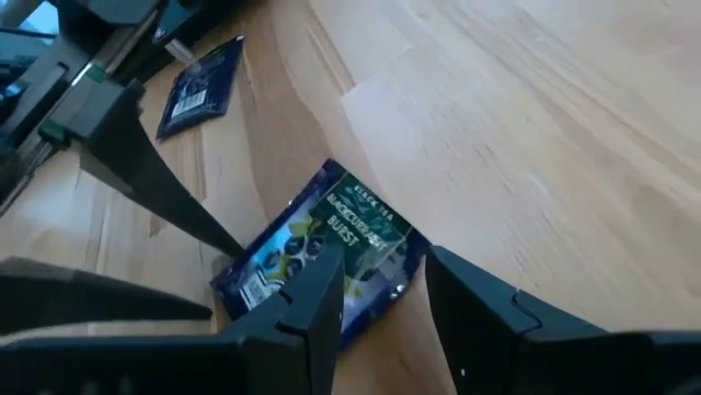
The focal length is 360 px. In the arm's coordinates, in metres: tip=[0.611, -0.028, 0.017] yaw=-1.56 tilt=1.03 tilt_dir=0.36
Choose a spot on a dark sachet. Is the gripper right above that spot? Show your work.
Dark sachet: at (336, 214)
Going straight down, the gripper lands at: (402, 268)
Error right in the image ~ -0.023 m
Error up in the image ~ 0.024 m
Image right, in the arm's axes = (cos(yaw), sin(yaw)) = (cos(-1.56), sin(-1.56)) = (0.011, -1.000)
Image up, in the arm's axes = (-sin(yaw), cos(yaw)) = (1.000, 0.011)
Move = error right * image right + error up * image up = -0.023 * (0.011, -1.000) + 0.024 * (1.000, 0.011) = (0.024, 0.023) m
Goal = tip + move = (0.611, -0.028) + (0.024, 0.023) = (0.635, -0.005) m
Length of the move = sqrt(0.024**2 + 0.023**2) = 0.033 m
Lined up (within 0.02 m)? 0.033 >= 0.02, so no
